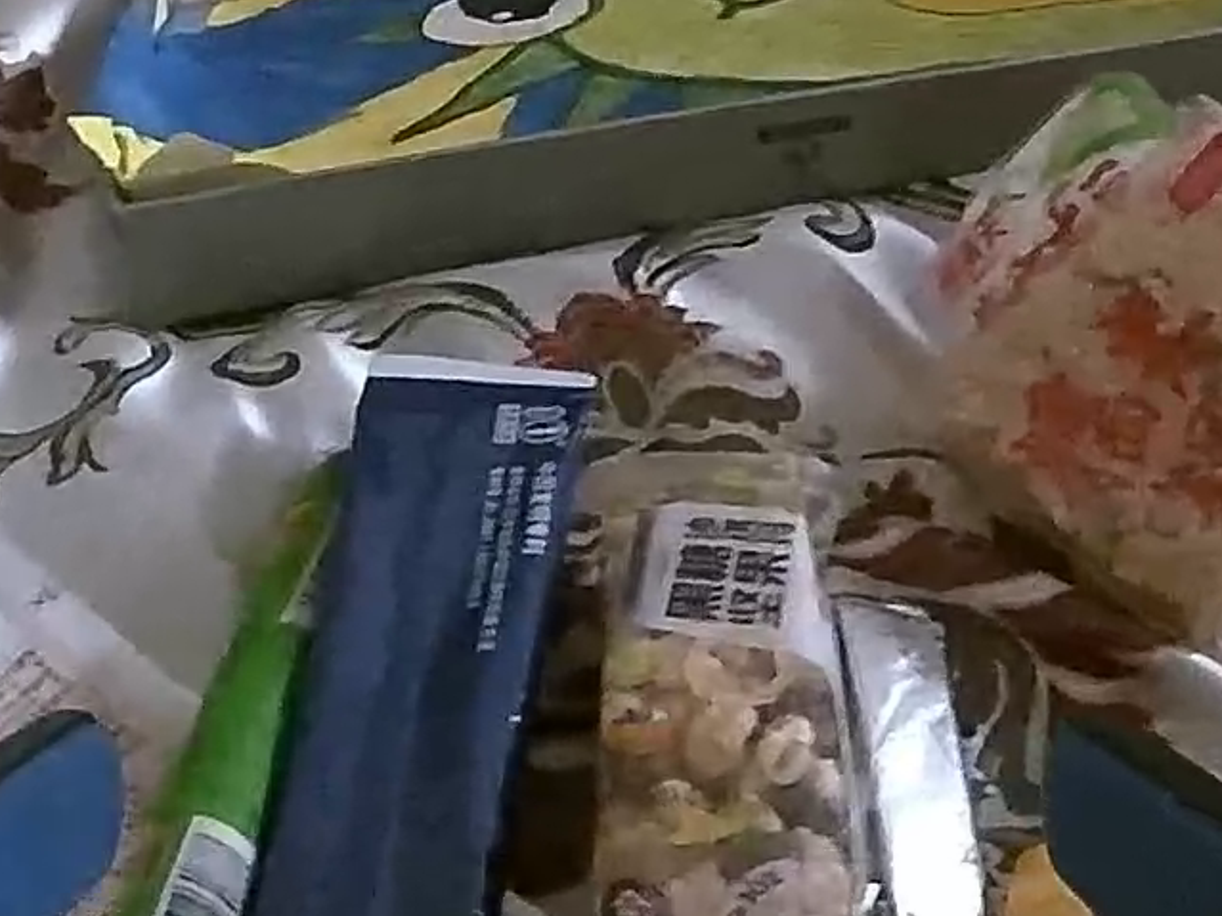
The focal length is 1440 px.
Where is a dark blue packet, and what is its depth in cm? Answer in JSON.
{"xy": [410, 666], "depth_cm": 22.6}
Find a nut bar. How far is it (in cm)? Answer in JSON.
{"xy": [718, 783], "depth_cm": 19.8}
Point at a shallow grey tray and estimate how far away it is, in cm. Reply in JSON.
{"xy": [756, 192], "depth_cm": 34.4}
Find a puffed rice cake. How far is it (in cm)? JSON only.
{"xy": [1175, 383], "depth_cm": 25.8}
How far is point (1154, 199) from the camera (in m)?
0.274
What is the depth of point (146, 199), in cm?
32.2
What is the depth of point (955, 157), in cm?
34.8
